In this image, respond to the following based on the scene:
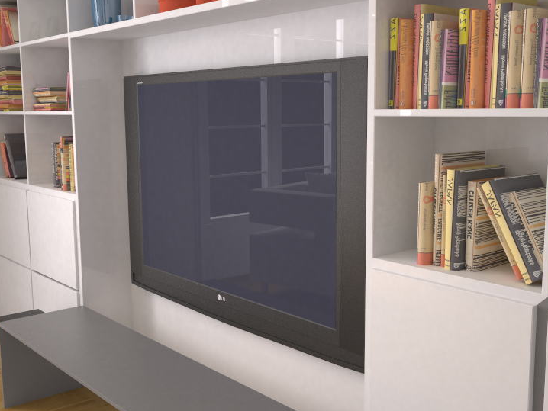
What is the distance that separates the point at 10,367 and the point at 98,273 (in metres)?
0.62

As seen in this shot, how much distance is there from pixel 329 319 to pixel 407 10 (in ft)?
3.60

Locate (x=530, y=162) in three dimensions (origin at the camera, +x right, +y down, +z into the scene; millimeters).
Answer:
(706, -120, 1856)

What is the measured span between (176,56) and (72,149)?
86 centimetres

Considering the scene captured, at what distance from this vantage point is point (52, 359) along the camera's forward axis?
9.14 feet

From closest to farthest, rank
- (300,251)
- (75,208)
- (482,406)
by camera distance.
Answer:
(482,406), (300,251), (75,208)

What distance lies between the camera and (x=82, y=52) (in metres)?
3.41

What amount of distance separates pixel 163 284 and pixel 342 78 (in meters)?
1.54

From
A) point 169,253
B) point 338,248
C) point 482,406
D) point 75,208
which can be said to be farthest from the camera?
point 75,208

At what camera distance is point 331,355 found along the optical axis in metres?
2.45

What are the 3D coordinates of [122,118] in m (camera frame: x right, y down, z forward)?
(-0.80, -0.46, 3.59)

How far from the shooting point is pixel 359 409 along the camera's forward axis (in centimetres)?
246

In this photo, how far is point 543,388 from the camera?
1.59 m

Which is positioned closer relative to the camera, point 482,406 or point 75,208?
point 482,406

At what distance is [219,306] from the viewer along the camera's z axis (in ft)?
9.74

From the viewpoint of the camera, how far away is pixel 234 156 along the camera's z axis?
108 inches

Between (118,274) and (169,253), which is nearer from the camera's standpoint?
(169,253)

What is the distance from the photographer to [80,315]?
338cm

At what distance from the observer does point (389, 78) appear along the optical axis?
1917 mm

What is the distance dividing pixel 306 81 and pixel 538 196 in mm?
962

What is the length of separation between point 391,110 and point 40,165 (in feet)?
9.04

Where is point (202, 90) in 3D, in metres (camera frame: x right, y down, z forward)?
(-0.30, -0.49, 2.88)

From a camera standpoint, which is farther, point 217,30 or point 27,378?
point 27,378
